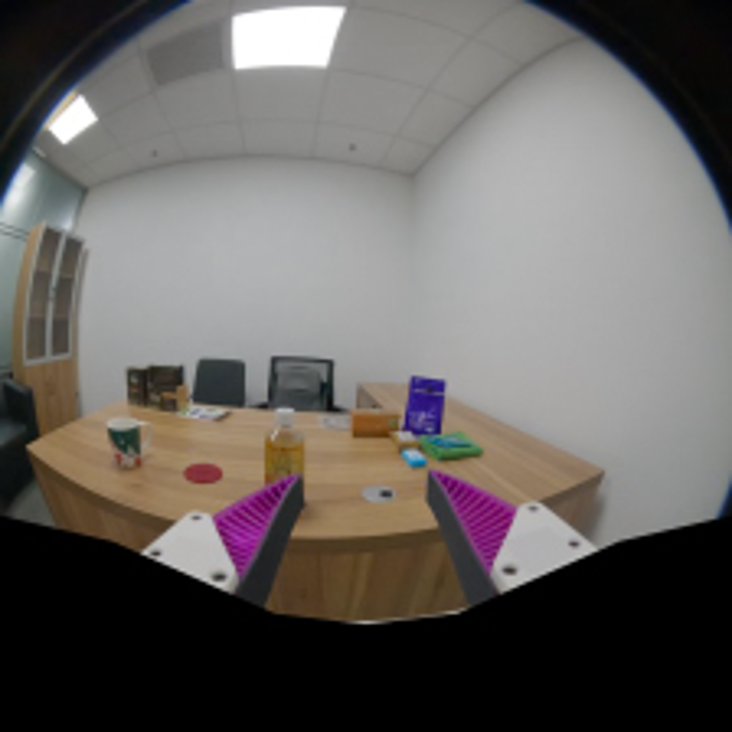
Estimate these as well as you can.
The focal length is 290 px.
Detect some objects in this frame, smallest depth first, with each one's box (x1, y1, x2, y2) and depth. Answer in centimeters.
bottle of yellow liquid: [265, 408, 304, 484], 41.8 cm
red round coaster: [183, 464, 222, 484], 48.4 cm
small blue box: [402, 448, 428, 467], 66.5 cm
green packet: [418, 431, 484, 461], 74.2 cm
brown box: [127, 366, 147, 405], 78.2 cm
brown box: [147, 366, 183, 408], 81.2 cm
brown box: [350, 408, 402, 438], 87.3 cm
purple bag: [402, 376, 448, 435], 88.6 cm
black mesh office chair: [258, 356, 346, 412], 170.6 cm
black mesh office chair: [193, 359, 245, 408], 175.5 cm

